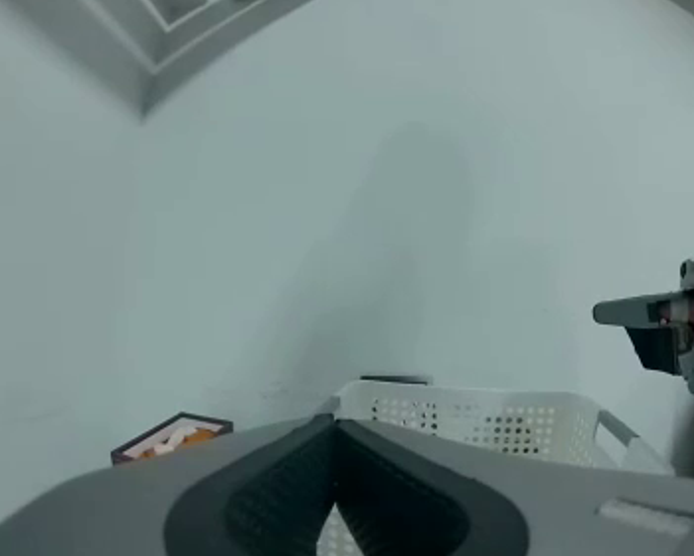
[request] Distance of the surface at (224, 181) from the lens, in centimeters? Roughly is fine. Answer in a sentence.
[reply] The surface at (224, 181) lies at roughly 66 centimeters from the camera.
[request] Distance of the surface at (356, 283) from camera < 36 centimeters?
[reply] no
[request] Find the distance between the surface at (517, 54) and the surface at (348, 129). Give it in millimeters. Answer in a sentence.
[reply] As the crow flies, the surface at (517, 54) to the surface at (348, 129) is 553 millimeters.
